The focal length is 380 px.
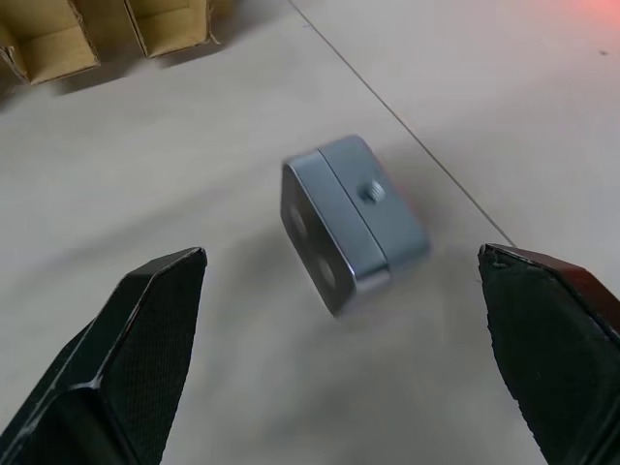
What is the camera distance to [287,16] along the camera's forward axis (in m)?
0.192

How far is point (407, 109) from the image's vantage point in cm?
17.3

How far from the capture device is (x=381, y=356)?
4.51 inches

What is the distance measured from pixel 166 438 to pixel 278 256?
0.229 ft

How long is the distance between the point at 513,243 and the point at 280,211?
0.290 ft

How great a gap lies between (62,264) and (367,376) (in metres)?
0.101

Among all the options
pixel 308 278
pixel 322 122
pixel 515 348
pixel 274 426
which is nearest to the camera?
pixel 515 348

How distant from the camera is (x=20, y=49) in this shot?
0.444ft

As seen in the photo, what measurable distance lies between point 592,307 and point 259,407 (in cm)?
8.2

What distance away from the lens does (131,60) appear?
0.549 ft

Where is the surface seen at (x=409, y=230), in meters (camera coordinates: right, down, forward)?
(0.028, 0.000, 0.103)

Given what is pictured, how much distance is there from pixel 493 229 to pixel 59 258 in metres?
0.153

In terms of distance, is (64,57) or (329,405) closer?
(329,405)

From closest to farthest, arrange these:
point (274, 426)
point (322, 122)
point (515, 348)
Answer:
point (515, 348), point (274, 426), point (322, 122)

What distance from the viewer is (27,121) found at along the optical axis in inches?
5.78

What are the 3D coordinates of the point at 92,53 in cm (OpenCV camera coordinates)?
(-7.7, -6.5, 13.7)

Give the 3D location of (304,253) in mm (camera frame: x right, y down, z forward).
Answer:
(0, 7, 124)

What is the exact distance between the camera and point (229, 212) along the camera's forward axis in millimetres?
138

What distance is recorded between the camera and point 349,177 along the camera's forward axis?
11.0cm

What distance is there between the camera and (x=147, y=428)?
0.213 ft

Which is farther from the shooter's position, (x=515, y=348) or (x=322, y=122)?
(x=322, y=122)

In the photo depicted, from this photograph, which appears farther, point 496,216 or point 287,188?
point 496,216
